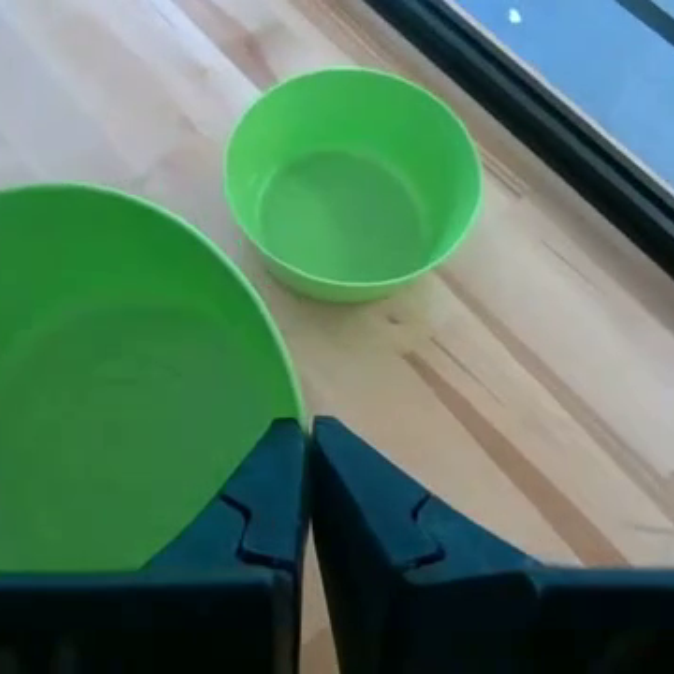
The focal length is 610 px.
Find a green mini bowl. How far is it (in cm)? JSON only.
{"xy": [351, 158], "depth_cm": 32.8}
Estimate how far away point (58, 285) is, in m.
0.149
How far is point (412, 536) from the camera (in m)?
0.064
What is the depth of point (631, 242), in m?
0.314
